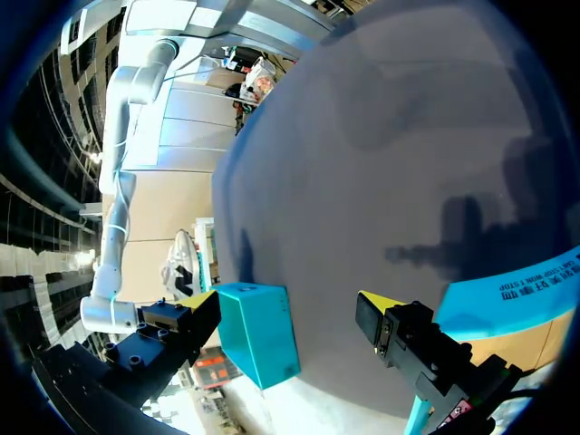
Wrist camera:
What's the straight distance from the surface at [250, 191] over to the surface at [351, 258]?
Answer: 45.4 centimetres
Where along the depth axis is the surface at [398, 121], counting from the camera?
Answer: 24.9 centimetres
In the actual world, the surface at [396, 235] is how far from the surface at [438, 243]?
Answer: 7.3 centimetres
